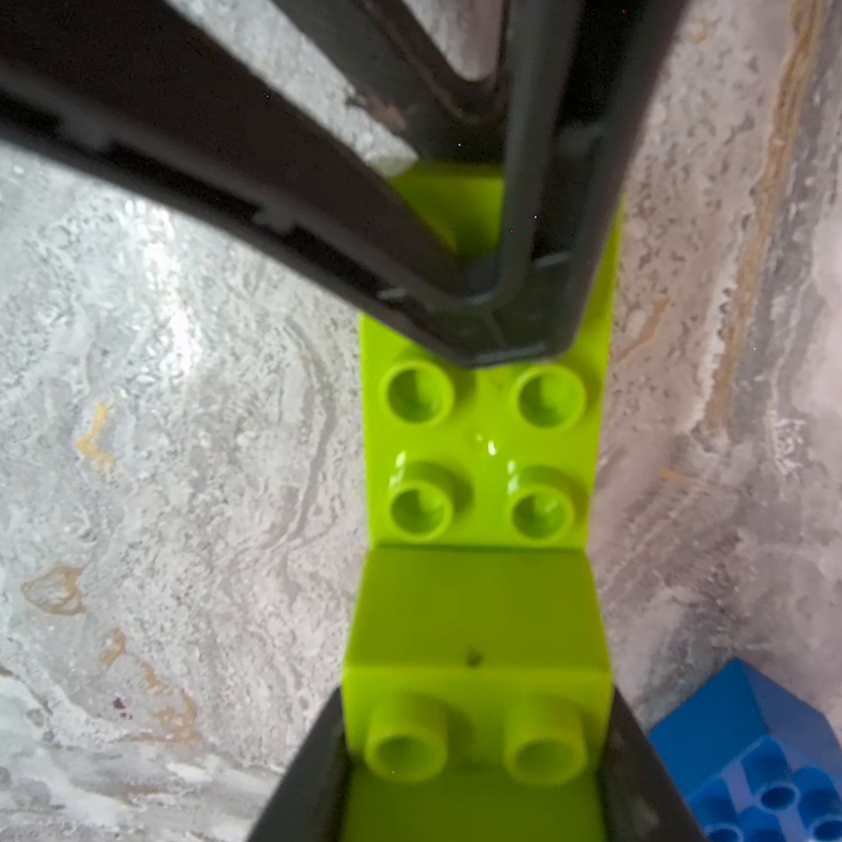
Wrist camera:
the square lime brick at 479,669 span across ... 3 centimetres
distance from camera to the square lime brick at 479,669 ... 7 centimetres
